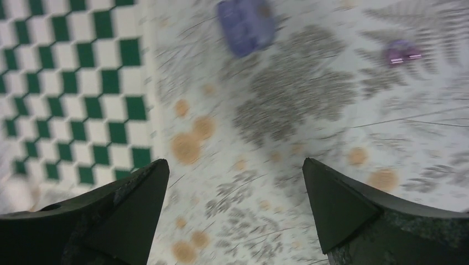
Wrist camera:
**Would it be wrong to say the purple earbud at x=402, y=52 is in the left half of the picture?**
yes

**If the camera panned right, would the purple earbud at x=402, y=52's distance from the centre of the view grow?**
no

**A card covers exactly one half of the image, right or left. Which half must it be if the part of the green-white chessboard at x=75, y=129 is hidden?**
left

